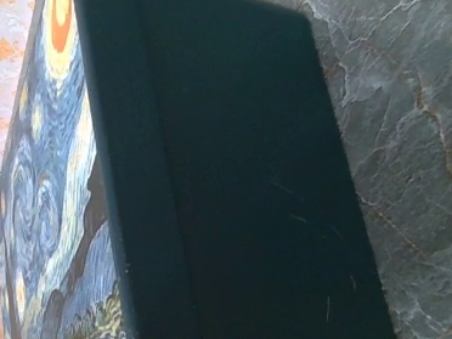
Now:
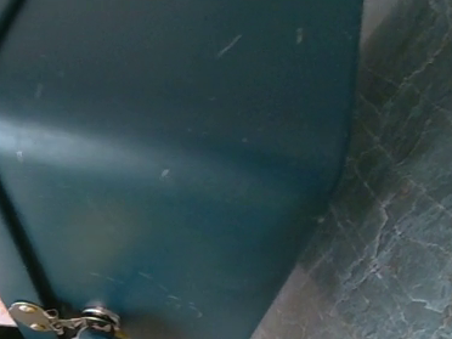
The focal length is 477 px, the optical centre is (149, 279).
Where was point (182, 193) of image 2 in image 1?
moved
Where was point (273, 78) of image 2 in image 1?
moved
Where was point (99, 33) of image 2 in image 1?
moved
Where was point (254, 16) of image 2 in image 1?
moved
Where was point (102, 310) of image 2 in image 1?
moved
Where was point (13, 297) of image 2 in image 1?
moved
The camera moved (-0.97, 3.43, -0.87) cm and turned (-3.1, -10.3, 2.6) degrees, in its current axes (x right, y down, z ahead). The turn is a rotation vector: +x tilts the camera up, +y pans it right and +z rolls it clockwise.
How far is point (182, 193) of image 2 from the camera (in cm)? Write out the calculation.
Match in image 1: it moved, so can't triangulate
Depth by eye ≈ 7.8 cm
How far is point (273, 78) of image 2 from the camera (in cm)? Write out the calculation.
Match in image 1: it moved, so can't triangulate
Depth by eye ≈ 7.4 cm
